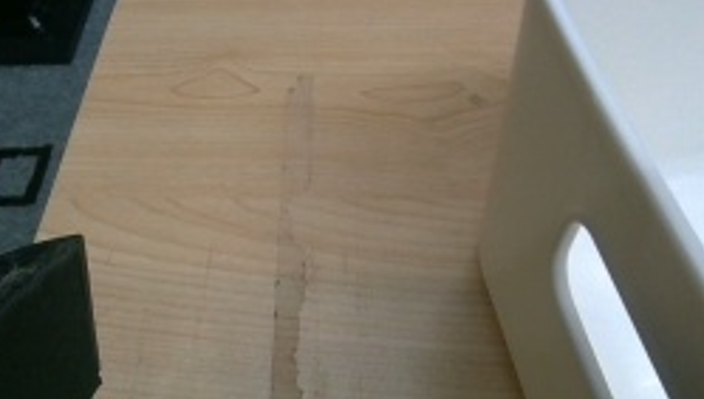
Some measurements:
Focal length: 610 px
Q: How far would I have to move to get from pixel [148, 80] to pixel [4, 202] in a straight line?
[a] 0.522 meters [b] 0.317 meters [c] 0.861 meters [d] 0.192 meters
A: c
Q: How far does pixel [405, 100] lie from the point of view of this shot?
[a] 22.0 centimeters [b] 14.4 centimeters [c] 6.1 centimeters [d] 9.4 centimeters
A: a
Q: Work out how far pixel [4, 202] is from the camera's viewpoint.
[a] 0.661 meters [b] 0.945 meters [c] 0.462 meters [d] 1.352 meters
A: b
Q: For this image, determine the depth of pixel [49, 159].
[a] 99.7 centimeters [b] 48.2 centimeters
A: a
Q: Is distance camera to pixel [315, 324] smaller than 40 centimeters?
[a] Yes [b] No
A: a
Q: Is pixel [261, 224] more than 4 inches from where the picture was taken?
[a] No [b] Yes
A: b
